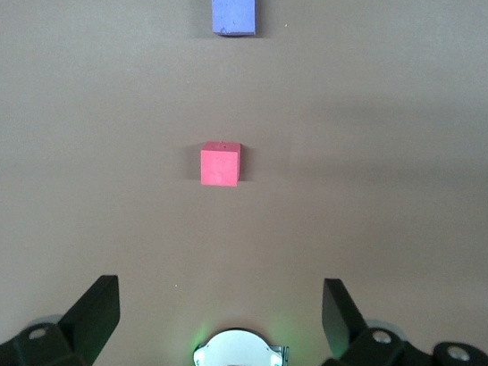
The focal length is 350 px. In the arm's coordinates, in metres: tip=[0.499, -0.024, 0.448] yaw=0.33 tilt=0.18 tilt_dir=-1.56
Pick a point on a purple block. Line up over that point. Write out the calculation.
Purple block: at (233, 3)
Spot straight below the gripper: (251, 136)
Gap right in the image ≈ -0.021 m
Gap up in the image ≈ 0.203 m
Image right, in the arm's axes = (cos(yaw), sin(yaw)) = (cos(0.33), sin(0.33)) = (0.946, 0.324)
Image up, in the arm's axes = (-sin(yaw), cos(yaw)) = (-0.324, 0.946)
Move = gap right × image right + gap up × image up = -0.021 × (0.946, 0.324) + 0.203 × (-0.324, 0.946) = (-0.086, 0.185) m
Goal = tip + move = (0.499, -0.024) + (-0.086, 0.185) = (0.413, 0.161) m
Length of the move = √((-0.086)² + 0.185²) = 0.204 m
Lined up before moving (within 0.02 m)? 0.204 ≥ 0.02, so no
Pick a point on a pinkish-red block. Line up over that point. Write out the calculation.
Pinkish-red block: at (219, 156)
Spot straight below the gripper: (251, 136)
Gap right in the image ≈ -0.050 m
Gap up in the image ≈ -0.023 m
Image right, in the arm's axes = (cos(yaw), sin(yaw)) = (cos(0.33), sin(0.33)) = (0.946, 0.324)
Image up, in the arm's axes = (-sin(yaw), cos(yaw)) = (-0.324, 0.946)
Move = gap right × image right + gap up × image up = -0.050 × (0.946, 0.324) + (-0.023) × (-0.324, 0.946) = (-0.040, -0.038) m
Goal = tip + move = (0.499, -0.024) + (-0.040, -0.038) = (0.459, -0.062) m
Length of the move = √((-0.040)² + (-0.038)²) = 0.055 m
Lined up before moving (within 0.02 m)? 0.055 ≥ 0.02, so no
